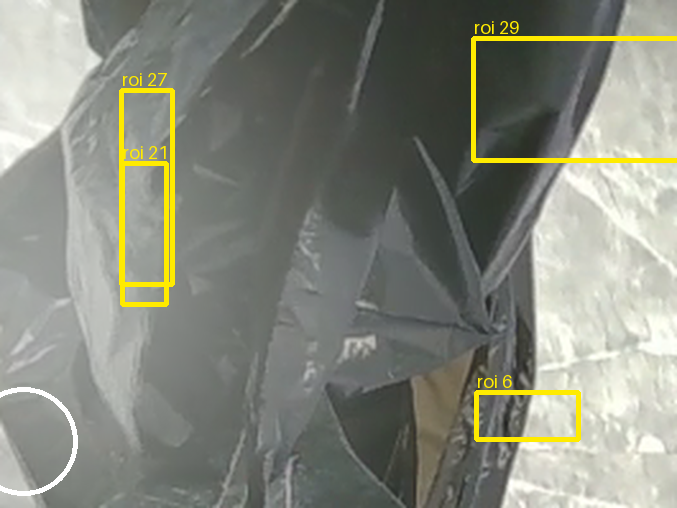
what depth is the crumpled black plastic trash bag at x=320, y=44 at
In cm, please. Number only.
10.5

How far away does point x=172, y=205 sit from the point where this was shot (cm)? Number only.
11.0

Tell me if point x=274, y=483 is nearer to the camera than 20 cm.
yes

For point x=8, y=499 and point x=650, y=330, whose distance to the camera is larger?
point x=650, y=330

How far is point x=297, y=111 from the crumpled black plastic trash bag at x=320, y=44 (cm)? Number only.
0.7

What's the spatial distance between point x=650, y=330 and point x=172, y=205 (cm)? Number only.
53.4

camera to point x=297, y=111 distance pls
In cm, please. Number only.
10.8

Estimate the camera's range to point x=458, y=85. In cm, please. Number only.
11.7

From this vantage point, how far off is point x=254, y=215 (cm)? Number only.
11.2

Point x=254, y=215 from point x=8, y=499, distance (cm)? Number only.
37.0

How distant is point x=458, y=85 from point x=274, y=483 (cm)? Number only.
5.0

